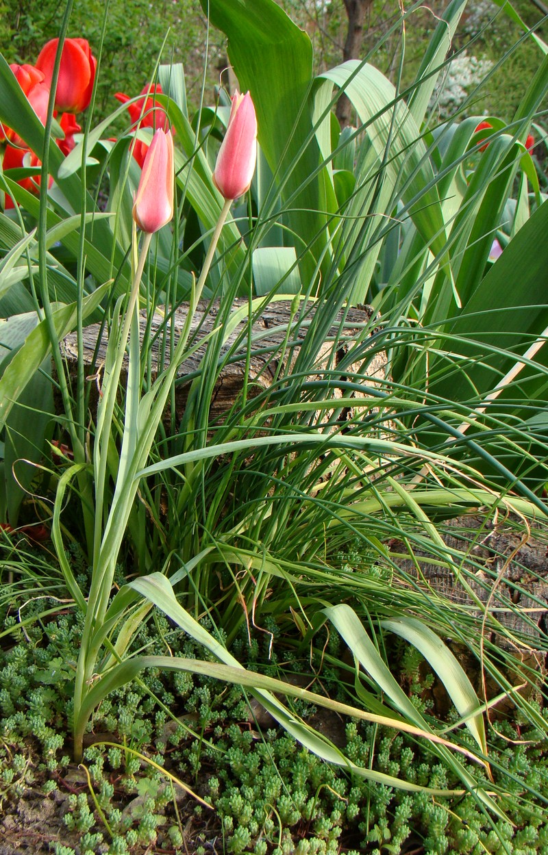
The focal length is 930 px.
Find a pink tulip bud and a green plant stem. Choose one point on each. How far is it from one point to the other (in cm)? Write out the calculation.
Pink tulip bud: at (237, 150), depth ~ 39.7 cm
Green plant stem: at (126, 494), depth ~ 41.7 cm
Difference in the image plane ~ 15.7 cm
Depth difference = 41.7 - 39.7 = 2.0 cm
Distance = sqrt(difference in the image plane**2 + depth difference**2) = sqrt(15.7**2 + 2.0**2) = 15.8 cm
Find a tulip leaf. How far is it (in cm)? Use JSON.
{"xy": [444, 672], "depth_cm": 45.5}
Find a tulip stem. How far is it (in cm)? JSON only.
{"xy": [110, 398], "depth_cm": 44.0}
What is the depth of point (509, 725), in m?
0.562
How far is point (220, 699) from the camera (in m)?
0.526
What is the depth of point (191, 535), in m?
0.539
